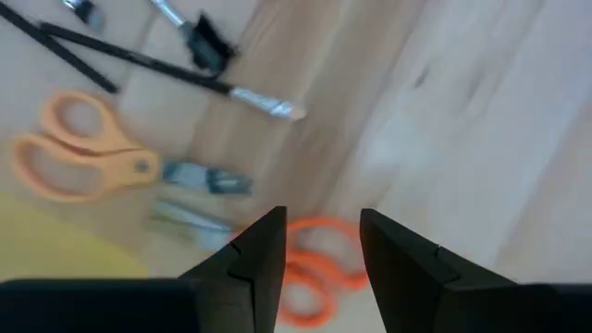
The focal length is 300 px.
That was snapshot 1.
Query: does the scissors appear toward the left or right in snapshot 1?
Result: Left.
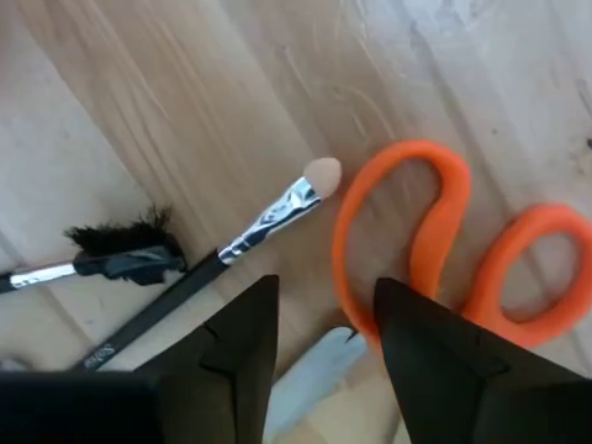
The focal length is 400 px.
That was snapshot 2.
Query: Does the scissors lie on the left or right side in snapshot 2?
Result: Right.
